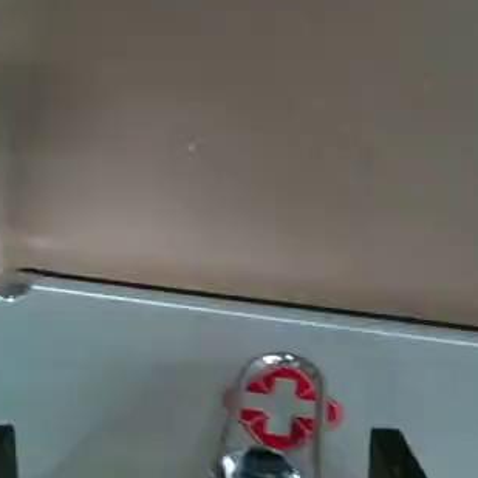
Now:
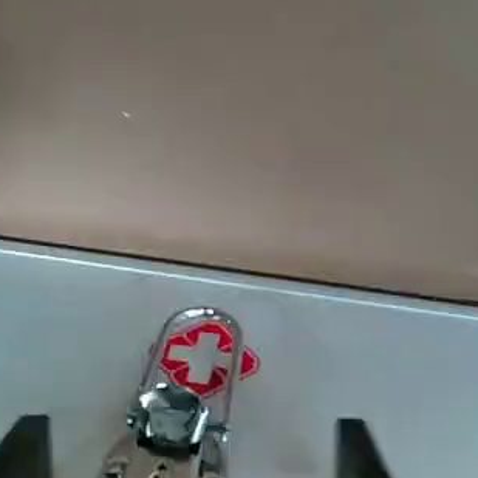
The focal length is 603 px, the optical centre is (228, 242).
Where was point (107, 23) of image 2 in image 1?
[171, 54]
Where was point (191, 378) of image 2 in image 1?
[269, 429]
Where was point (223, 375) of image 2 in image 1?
[305, 426]
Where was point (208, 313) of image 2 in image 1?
[286, 359]
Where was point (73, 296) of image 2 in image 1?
[138, 338]
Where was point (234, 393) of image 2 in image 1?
[322, 451]
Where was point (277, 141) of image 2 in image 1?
[352, 171]
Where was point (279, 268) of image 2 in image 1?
[352, 303]
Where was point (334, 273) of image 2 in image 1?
[413, 308]
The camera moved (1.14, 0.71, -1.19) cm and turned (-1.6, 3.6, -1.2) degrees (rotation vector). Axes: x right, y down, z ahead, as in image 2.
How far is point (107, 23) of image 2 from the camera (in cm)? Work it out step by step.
In image 1: (171, 54)
Lens distortion: small
With the camera's turn undone = (171, 54) rotated by (1.6, -3.6, 1.2) degrees = (136, 32)
Shift in x = 136 - 107 = 29 px
Pixels from centre = 136 - 228 = -92 px
Depth = (focal length · move right - pixels from centre · move ahead) / shift = (603 · 1.14 - (-92) · (-1.19)) / 29 = (687.42 - 109.48) / 29 = 577.94 / 29 = 19.9 cm
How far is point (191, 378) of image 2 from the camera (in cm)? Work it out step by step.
In image 1: (269, 429)
Lens distortion: small
With the camera's turn undone = (269, 429) rotated by (1.6, -3.6, 1.2) degrees = (227, 411)
Shift in x = 227 - 191 = 36 px
Pixels from centre = 227 - 228 = -1 px
Depth = (focal length · move right - pixels from centre · move ahead) / shift = (603 · 1.14 - (-1) · (-1.19)) / 36 = (687.42 - 1.19) / 36 = 686.23 / 36 = 19.1 cm
